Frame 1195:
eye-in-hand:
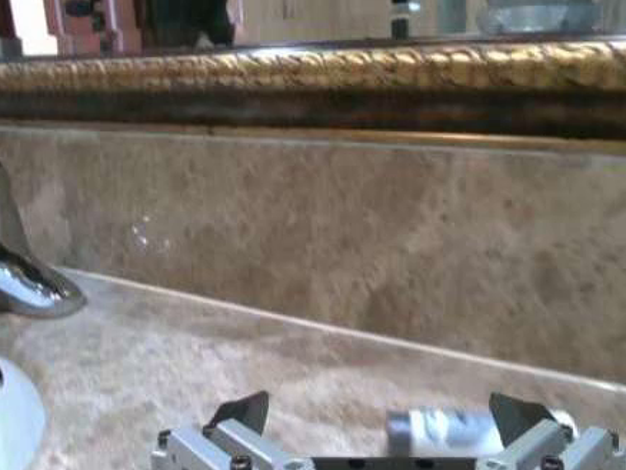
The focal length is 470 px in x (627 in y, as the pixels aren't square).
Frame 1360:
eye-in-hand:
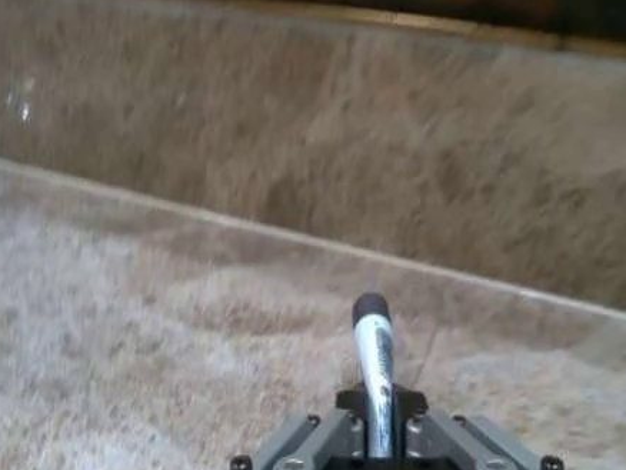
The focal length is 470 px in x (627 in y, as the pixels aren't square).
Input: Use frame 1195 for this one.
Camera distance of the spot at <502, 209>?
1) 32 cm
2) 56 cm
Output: 1
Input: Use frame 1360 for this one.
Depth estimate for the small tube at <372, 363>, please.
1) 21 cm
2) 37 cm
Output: 1
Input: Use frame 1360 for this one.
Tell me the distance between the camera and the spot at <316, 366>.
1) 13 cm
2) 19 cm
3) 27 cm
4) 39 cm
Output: 3
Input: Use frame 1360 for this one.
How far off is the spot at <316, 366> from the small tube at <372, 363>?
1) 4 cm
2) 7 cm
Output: 2
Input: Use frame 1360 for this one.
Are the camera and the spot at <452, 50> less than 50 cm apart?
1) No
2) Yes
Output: 2
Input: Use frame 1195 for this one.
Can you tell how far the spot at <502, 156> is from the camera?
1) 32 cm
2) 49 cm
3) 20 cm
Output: 1
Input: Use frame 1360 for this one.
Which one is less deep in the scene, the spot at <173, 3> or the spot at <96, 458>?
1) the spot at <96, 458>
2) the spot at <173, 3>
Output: 1
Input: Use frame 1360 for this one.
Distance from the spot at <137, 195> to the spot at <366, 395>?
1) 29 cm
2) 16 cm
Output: 1
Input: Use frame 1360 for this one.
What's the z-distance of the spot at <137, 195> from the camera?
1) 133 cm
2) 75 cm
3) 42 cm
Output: 3
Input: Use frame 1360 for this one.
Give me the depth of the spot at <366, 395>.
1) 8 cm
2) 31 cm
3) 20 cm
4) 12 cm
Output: 3
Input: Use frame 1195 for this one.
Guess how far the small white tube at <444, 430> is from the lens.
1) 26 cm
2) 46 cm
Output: 1
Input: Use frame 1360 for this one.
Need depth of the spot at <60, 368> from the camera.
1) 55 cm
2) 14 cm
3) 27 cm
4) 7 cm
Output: 3
